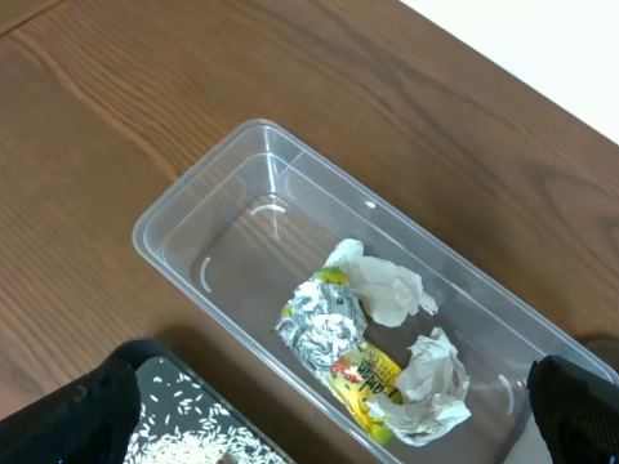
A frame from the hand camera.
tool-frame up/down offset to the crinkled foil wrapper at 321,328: Down by 0.131m.
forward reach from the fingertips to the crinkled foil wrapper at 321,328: 0.181m.
